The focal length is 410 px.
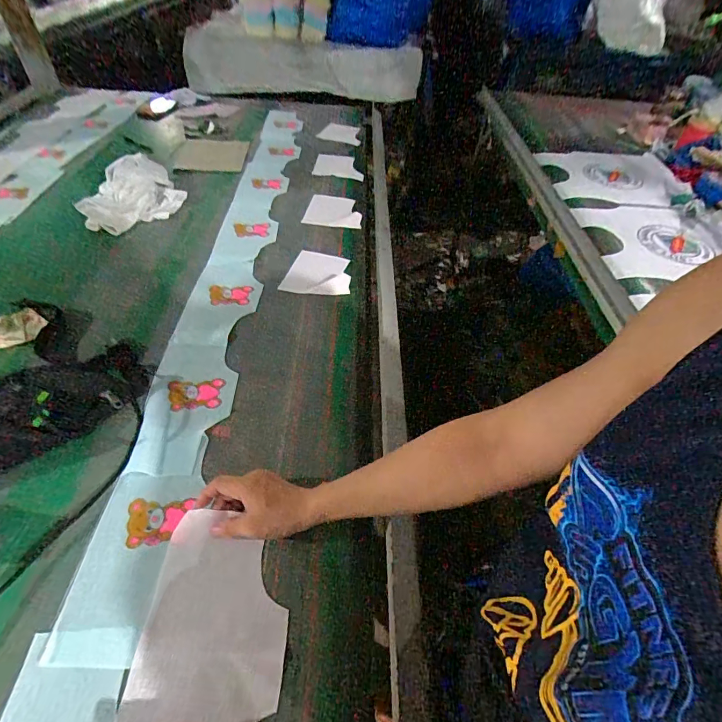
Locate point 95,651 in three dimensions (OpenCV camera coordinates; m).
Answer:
(-0.277, 0.304, 0.429)

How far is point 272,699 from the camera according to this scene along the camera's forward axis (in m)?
0.412

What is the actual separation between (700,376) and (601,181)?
1.261m

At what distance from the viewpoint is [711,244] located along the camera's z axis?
3.330 ft

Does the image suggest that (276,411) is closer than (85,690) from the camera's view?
No

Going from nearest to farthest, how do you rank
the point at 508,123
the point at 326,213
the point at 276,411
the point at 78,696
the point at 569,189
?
the point at 78,696 < the point at 276,411 < the point at 326,213 < the point at 569,189 < the point at 508,123

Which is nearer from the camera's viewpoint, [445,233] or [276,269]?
[276,269]

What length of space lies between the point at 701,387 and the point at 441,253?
2.151 metres

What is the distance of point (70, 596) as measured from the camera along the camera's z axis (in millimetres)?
460

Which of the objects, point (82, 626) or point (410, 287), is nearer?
point (82, 626)

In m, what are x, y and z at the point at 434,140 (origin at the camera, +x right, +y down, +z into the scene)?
(0.343, -1.025, 1.903)

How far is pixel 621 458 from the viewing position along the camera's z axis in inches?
10.85

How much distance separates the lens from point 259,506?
479 mm

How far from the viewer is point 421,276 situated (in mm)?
2232

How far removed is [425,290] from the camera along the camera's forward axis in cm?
225.5

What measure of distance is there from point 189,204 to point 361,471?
84.8 cm

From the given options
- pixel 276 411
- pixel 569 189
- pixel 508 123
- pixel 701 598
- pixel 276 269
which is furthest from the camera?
pixel 508 123

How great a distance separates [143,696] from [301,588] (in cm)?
17.5

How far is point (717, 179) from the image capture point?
1124 millimetres

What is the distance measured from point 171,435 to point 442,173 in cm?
179.6

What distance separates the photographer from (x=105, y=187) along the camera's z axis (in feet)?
3.212

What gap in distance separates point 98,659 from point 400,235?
2002 millimetres

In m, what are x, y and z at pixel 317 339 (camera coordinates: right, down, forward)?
(-0.084, -0.042, 0.786)
